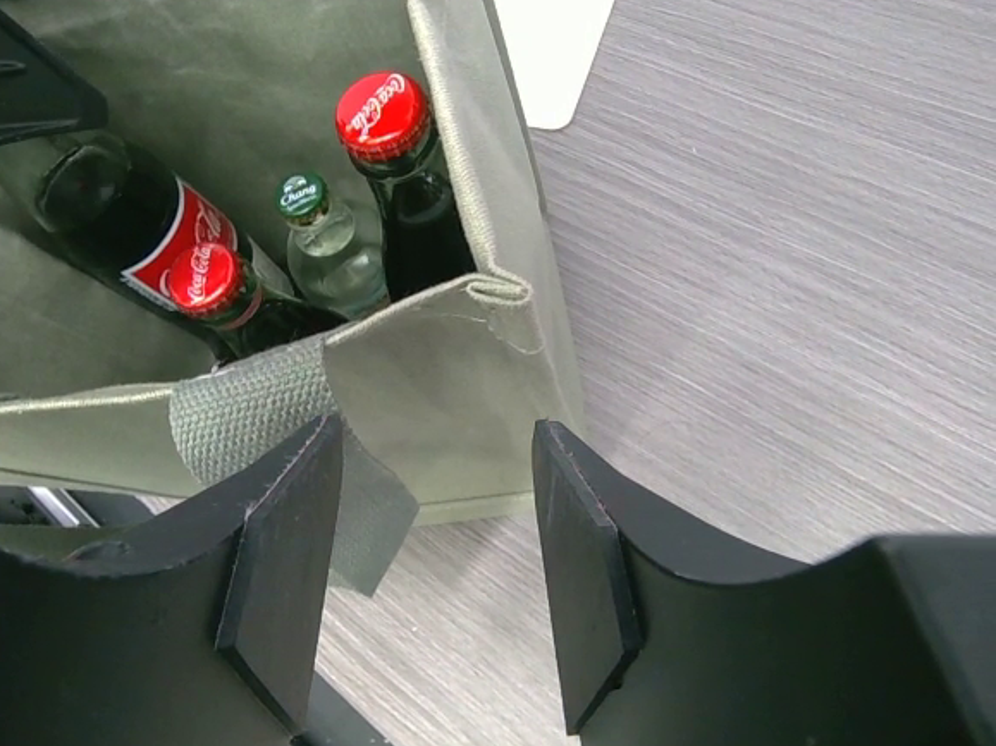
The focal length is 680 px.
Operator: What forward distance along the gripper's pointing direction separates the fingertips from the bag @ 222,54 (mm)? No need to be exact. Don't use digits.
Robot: two hundred thirteen millimetres
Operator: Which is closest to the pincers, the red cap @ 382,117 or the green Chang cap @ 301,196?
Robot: the red cap
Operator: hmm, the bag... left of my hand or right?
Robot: left
